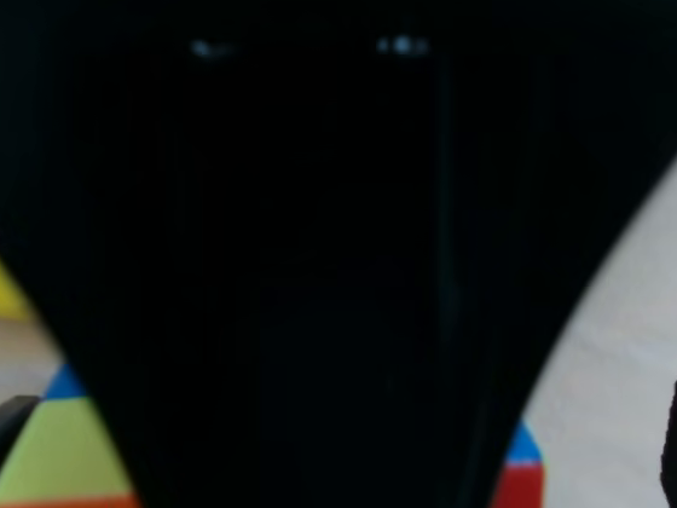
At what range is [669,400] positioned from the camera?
0.330 meters

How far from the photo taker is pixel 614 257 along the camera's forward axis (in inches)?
13.74

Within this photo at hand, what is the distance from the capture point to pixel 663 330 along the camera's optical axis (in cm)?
33.8

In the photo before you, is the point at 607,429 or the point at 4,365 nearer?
the point at 607,429

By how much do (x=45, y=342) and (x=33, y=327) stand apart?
0.45 inches

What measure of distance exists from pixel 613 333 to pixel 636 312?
0.014 metres

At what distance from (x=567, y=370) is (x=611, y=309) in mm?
35

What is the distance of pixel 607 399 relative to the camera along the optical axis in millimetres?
334

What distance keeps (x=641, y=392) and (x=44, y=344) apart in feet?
0.967

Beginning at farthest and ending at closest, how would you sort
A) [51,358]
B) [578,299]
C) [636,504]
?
[51,358], [578,299], [636,504]

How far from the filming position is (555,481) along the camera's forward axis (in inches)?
12.95

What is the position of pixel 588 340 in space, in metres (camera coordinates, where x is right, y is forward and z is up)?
(0.115, 0.342, -0.040)

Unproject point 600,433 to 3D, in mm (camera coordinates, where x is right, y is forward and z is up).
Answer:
(117, 332, -81)

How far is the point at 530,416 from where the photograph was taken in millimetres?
338

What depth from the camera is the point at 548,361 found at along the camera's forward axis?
1.126 ft

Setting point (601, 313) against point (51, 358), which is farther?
point (51, 358)

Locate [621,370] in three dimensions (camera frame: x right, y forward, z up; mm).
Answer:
(129, 336, -53)

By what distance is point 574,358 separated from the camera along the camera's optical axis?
1.119 ft

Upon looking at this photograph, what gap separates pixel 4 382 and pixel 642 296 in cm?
32.0

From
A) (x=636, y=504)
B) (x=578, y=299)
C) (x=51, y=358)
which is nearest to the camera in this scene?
(x=636, y=504)

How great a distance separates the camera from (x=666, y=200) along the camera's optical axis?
351 mm

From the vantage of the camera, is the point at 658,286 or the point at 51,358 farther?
the point at 51,358
